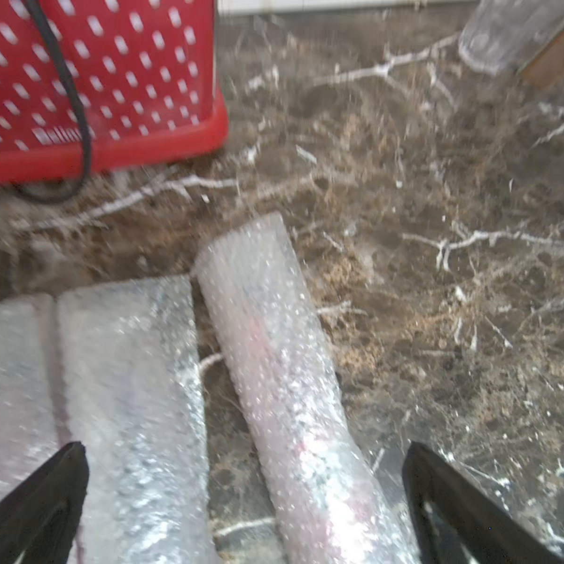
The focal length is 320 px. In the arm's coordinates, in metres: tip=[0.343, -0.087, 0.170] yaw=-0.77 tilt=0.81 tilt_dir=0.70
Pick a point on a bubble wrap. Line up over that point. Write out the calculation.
Bubble wrap: at (338, 523)
Going straight down, the gripper lands at: (224, 421)
Gap right in the image ≈ 0.068 m
Gap up in the image ≈ -0.050 m
Image right, in the arm's axes = (cos(yaw), sin(yaw)) = (cos(-0.77), sin(-0.77)) = (0.718, -0.696)
Image up, in the arm's axes = (-sin(yaw), cos(yaw)) = (0.696, 0.718)
Move = gap right * image right + gap up * image up = 0.068 * (0.718, -0.696) + (-0.050) * (0.696, 0.718) = (0.014, -0.083) m
New position = tip + move = (0.343, -0.087) + (0.014, -0.083) = (0.357, -0.170) m
Length of the move = sqrt(0.014^2 + (-0.083)^2) = 0.084 m
Lined up before moving (within 0.02 m)? 0.084 >= 0.02, so no
